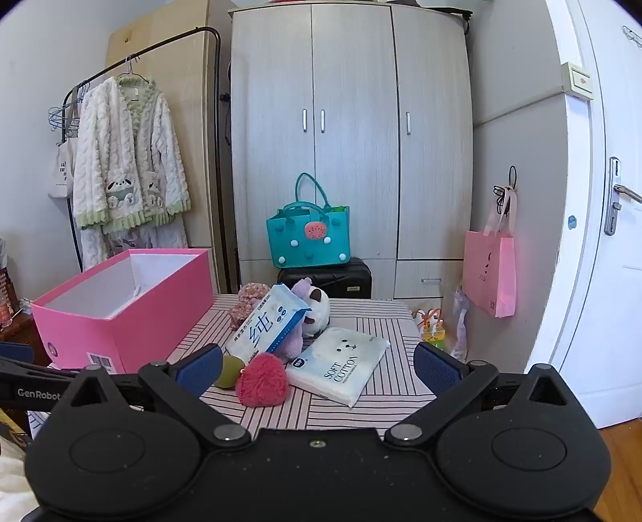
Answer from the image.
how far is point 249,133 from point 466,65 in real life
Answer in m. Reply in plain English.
Point 249,133 lies at a distance from point 466,65 of about 1.026 m.
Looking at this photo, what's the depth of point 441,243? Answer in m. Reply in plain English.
From the lens, point 441,243 is about 1.256 m away.
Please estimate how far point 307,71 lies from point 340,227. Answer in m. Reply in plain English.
Going straight from point 307,71 to point 340,227 covers 0.683 m.
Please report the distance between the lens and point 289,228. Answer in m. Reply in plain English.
Point 289,228 is at a depth of 1.069 m.
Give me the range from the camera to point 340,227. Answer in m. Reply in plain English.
From where the picture was taken, point 340,227 is about 1.070 m away.
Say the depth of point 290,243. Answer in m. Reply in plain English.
From the lens, point 290,243 is about 1.095 m away.
